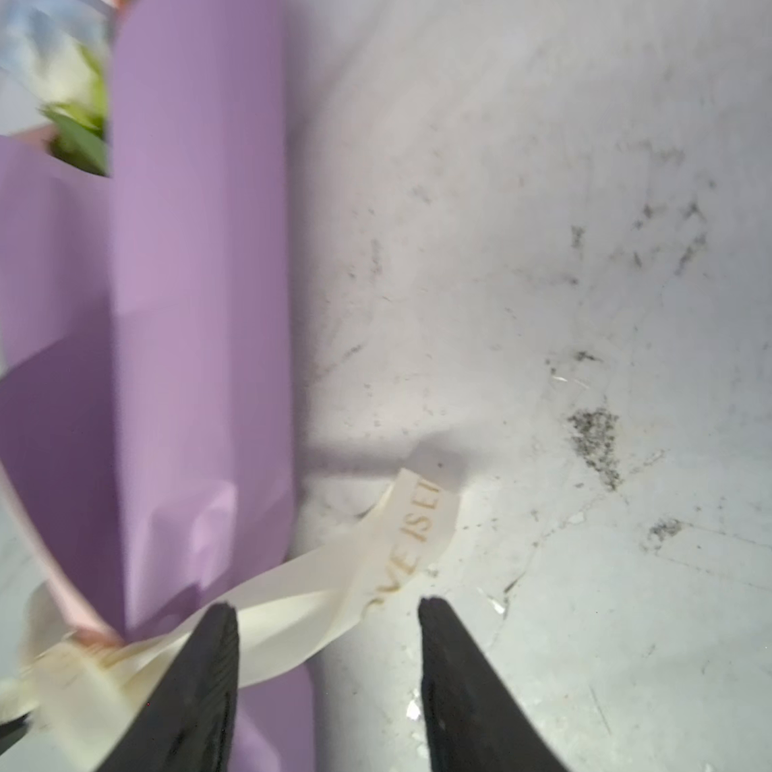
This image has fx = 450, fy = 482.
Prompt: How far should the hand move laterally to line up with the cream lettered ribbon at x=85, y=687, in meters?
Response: Taken left-right from the claw, the cream lettered ribbon at x=85, y=687 is located 0.08 meters to the left.

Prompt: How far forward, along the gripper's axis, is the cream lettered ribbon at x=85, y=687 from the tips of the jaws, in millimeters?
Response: Along where the gripper points, the separation between its tips and the cream lettered ribbon at x=85, y=687 is 33 millimeters.

